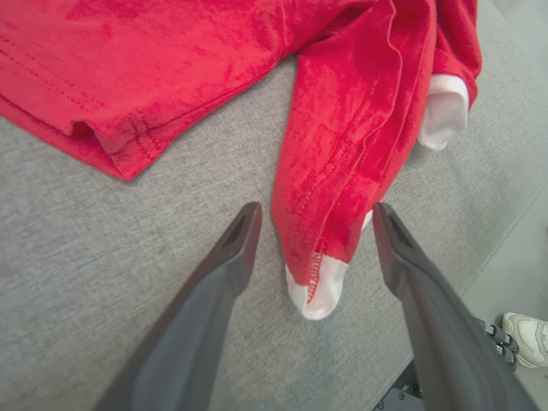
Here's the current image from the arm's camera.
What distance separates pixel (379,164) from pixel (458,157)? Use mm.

About 126 millimeters

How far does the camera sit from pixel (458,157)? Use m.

About 0.197 meters

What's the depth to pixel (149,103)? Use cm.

About 11.2 centimeters

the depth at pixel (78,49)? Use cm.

About 11.1 centimeters

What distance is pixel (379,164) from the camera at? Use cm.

About 11.7 centimeters

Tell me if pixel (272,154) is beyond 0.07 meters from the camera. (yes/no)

Yes

